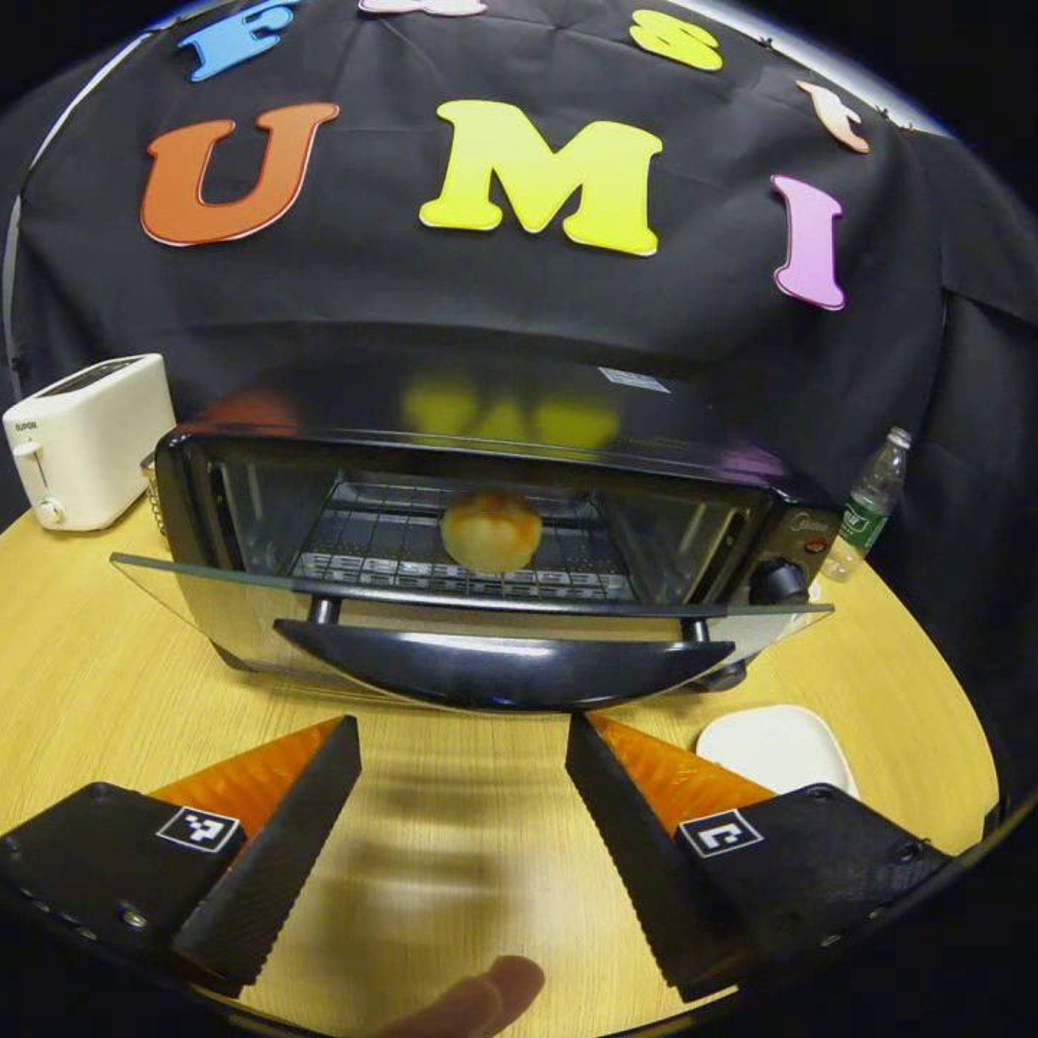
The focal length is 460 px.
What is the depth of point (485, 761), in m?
0.23
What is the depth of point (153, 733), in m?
0.21
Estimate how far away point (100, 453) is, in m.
0.33
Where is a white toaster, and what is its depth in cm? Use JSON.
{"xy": [87, 427], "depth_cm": 30.3}
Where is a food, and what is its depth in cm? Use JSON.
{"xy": [490, 524], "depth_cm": 28.3}
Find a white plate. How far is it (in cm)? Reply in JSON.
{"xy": [773, 744], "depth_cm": 23.3}
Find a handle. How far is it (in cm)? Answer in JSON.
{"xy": [472, 672], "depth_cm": 11.5}
